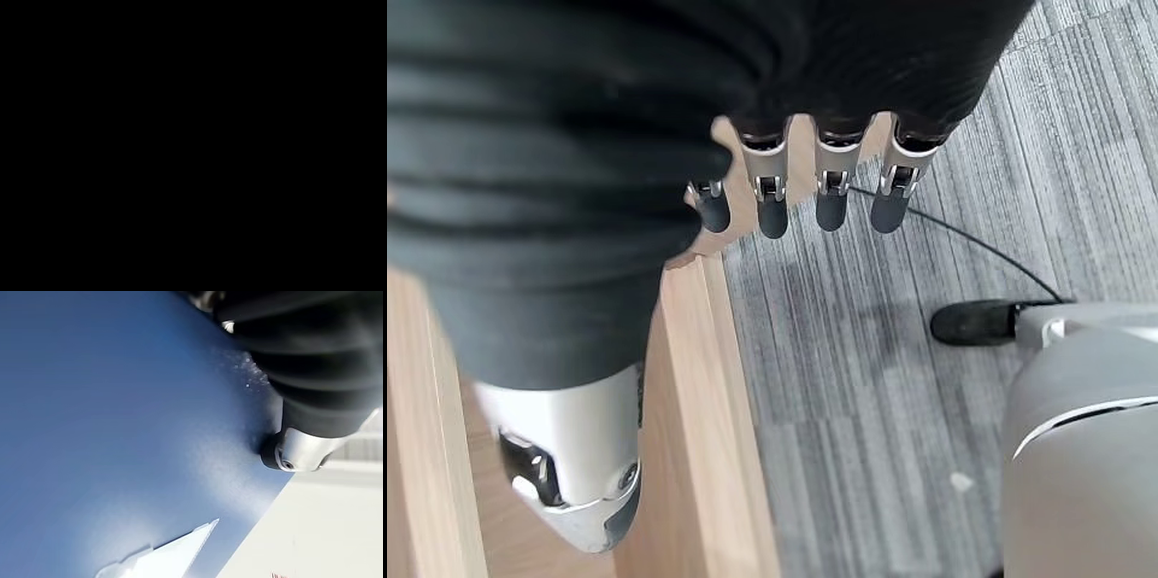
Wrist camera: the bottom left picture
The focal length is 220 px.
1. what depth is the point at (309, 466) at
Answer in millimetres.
107 millimetres, roughly.
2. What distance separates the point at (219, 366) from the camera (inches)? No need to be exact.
About 3 inches from the camera.
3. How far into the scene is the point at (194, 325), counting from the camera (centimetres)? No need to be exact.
7 centimetres, roughly.
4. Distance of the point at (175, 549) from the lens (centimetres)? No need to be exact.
Roughly 13 centimetres.
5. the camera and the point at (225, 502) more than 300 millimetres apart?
no
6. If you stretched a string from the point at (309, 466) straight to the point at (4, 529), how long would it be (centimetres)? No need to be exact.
It's about 12 centimetres.
